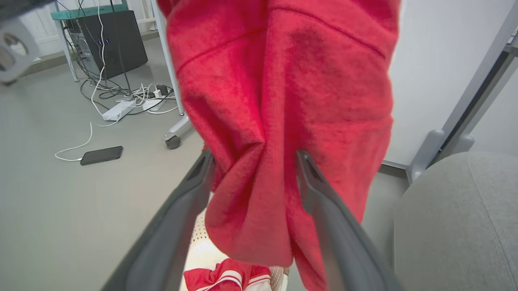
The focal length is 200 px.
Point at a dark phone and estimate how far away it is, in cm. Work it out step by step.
Pixel: (100, 154)
Edge pixels: (81, 159), (122, 151)
Apparent span = sqrt((122 - 81)**2 + (159 - 151)**2) = 42 px
Physical span ~ 17.0 cm
Distance = focal length * physical span / apparent span = 200 * 17.0 / 42 = 81.0 cm
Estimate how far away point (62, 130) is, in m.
1.019
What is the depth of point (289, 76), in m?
0.094
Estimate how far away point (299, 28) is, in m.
0.087
